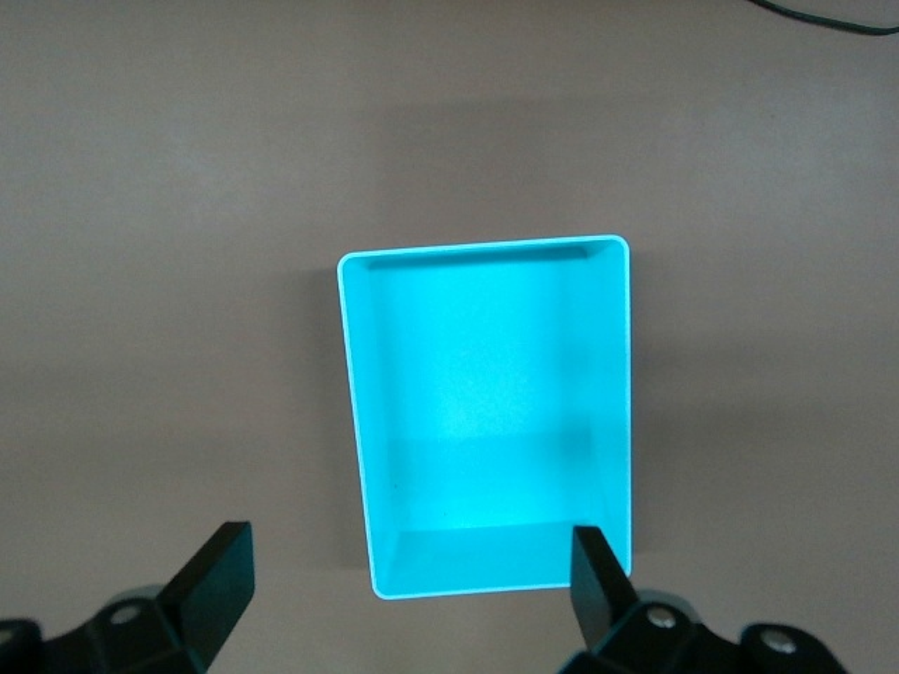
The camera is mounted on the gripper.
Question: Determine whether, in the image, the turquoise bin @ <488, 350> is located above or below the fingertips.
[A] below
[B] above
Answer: B

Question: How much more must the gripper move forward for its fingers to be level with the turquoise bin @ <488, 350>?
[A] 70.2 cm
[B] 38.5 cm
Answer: B

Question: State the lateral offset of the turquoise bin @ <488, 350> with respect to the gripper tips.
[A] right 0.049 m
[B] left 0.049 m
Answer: A

